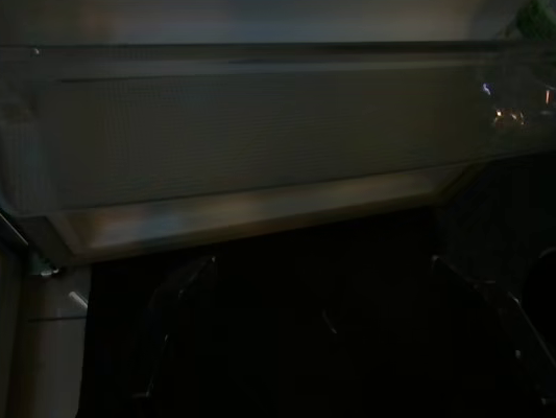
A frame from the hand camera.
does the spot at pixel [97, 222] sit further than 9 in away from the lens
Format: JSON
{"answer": true}
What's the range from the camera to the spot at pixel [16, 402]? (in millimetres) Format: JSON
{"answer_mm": 441}
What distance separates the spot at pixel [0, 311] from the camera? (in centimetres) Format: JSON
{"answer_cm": 46.5}
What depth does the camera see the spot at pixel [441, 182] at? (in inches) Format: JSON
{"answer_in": 24.3}
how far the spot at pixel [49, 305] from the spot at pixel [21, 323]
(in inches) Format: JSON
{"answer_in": 1.3}
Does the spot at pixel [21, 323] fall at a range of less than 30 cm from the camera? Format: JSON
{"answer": false}
